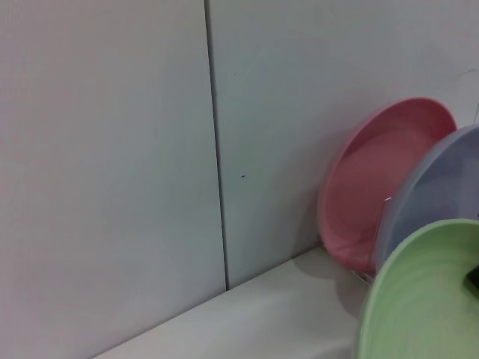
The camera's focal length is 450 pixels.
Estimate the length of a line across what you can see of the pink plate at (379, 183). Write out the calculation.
Actual size ≈ 18.0 cm
Opposite edges: (332, 256), (421, 98)
Size in pixels = √((421 − 332)² + (256 − 98)²) = 181 px
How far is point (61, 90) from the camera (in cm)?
31.5
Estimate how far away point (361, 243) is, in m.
0.503
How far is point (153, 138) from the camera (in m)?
0.370
